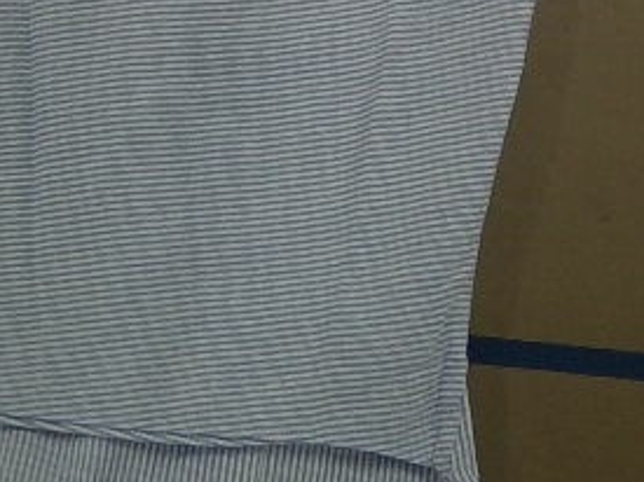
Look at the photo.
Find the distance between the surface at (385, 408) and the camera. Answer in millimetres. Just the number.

376

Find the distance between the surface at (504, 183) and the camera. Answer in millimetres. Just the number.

402

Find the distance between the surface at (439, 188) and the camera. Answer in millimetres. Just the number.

385

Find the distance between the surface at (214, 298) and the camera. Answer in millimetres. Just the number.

379

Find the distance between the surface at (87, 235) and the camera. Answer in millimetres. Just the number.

376

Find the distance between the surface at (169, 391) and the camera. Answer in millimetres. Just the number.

371

